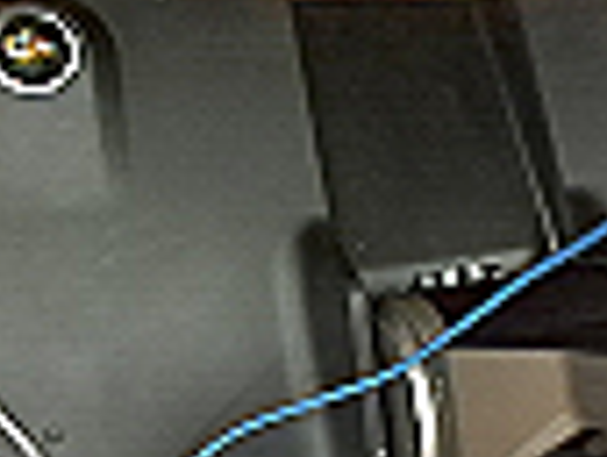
> How far is the surface at <39, 453> located from the surface at <589, 417>?
[a] 209 millimeters
[b] 302 millimeters
[c] 435 millimeters
[b] 302 millimeters
> how far is it the surface at <567, 310> to the surface at <603, 217>
[a] 416 millimeters
[b] 162 millimeters
[c] 101 millimeters
[d] 260 millimeters
[b] 162 millimeters
> depth of the surface at <589, 417>
[a] 362 millimeters
[b] 248 millimeters
[c] 527 millimeters
[b] 248 millimeters
> Which is the closer of the two, the surface at <146, 346> or the surface at <603, 217>?
[a] the surface at <146, 346>
[b] the surface at <603, 217>
[a] the surface at <146, 346>
